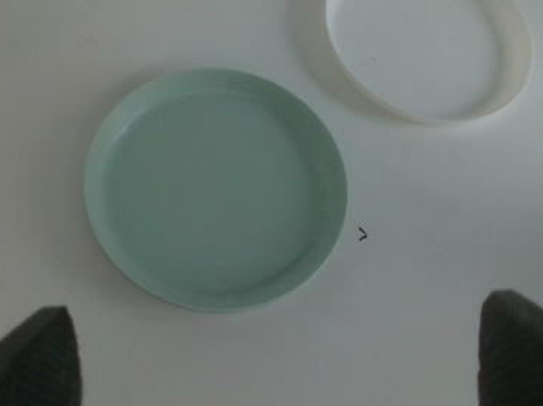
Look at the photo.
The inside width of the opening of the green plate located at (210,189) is 18.6 cm.
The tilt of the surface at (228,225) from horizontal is 0 deg.
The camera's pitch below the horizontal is 62 deg.
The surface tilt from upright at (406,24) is 88 deg.
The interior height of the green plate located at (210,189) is 1.7 cm.
